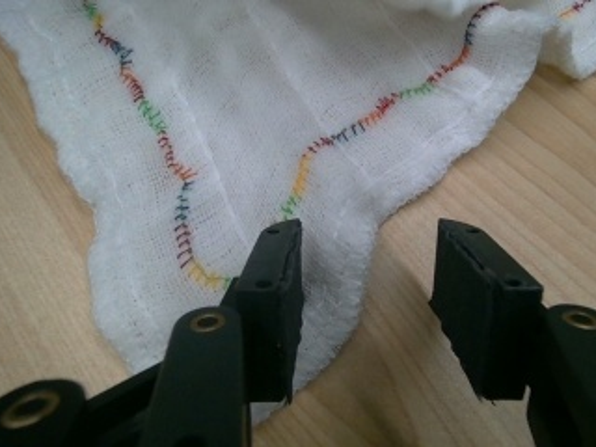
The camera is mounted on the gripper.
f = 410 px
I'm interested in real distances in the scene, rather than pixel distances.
Operator: Tell me the distance between the spot at pixel (x=449, y=235) and the spot at pixel (x=86, y=187). Roughly is fine. Spell it out.
Robot: ten centimetres
Operator: Need to know the nearer one: the spot at pixel (x=526, y=237) or the spot at pixel (x=449, y=235).
Robot: the spot at pixel (x=449, y=235)
Operator: the depth at the spot at pixel (x=86, y=187)? Roughly is fine. Spell it out.
Robot: twelve centimetres
Operator: What is the depth value of the spot at pixel (x=380, y=401)? Roughly is fine. Spell it out.
Robot: ten centimetres
Operator: Along the viewing direction, how far away is the spot at pixel (x=347, y=291)? Roughly is fine. Spell it out.
Robot: nine centimetres
